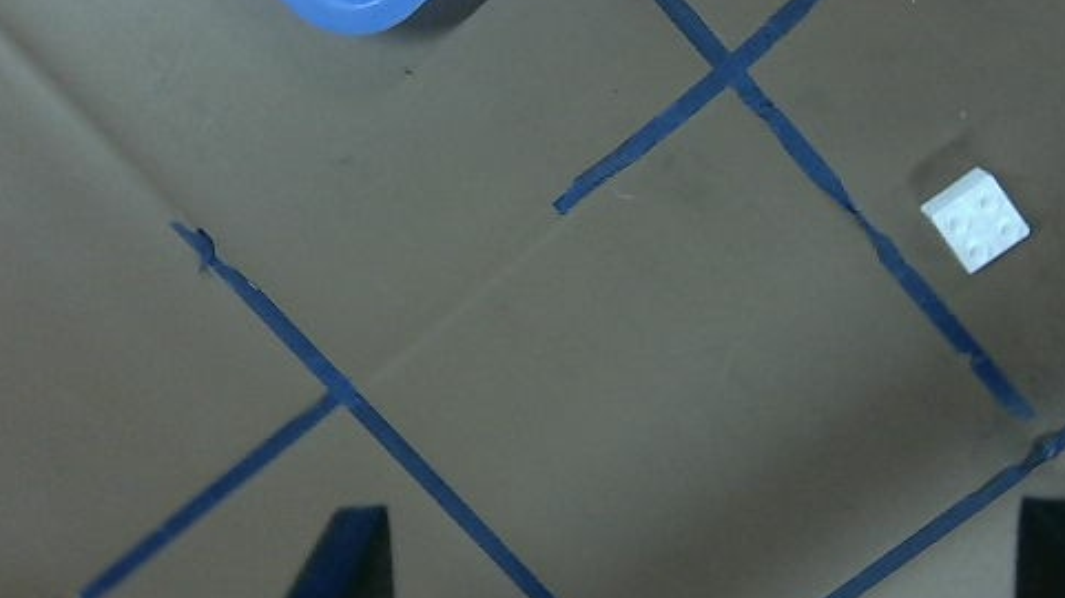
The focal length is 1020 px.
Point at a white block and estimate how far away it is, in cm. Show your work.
Position in the image: (975, 215)
Edges: (952, 186), (1000, 253)
Size in pixels = sqrt((1000 - 952)**2 + (253 - 186)**2) = 82 px
True size ~ 3.7 cm
Distance = focal length * true size / size in pixels = 1020 * 3.7 / 82 = 46.0 cm
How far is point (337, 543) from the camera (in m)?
0.132
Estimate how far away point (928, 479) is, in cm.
47.0
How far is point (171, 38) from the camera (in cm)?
45.3
